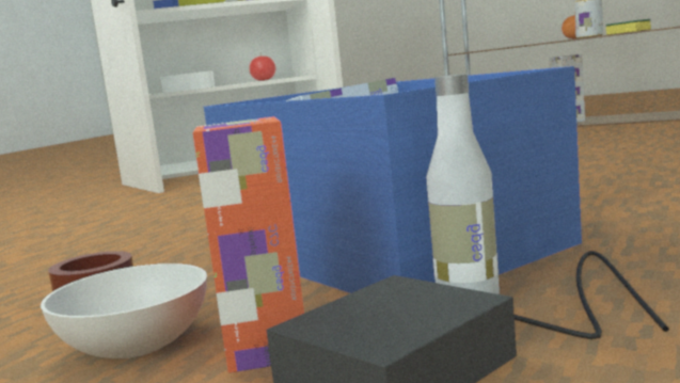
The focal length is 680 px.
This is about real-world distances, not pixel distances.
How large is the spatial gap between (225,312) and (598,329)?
32.0cm

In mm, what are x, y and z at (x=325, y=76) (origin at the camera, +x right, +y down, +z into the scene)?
(-43, -325, 1928)

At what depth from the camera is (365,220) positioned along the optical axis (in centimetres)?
72.3

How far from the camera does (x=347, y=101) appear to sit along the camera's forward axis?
709mm

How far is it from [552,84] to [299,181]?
1.040 feet

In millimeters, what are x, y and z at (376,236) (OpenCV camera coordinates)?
(38, 47, 714)

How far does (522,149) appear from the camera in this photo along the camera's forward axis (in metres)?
0.791

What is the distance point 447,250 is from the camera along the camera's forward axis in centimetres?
64.4

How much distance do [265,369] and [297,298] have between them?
0.069 m

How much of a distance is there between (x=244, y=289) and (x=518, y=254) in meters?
0.363

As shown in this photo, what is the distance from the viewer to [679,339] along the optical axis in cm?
57.2

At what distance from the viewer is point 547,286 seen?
73.0 cm

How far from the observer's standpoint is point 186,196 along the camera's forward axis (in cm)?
158.4

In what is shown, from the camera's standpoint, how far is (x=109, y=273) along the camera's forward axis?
73.7 centimetres

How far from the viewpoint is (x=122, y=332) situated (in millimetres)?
600

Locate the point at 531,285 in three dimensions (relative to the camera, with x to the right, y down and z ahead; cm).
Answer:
(20.3, 10.0, 73.8)
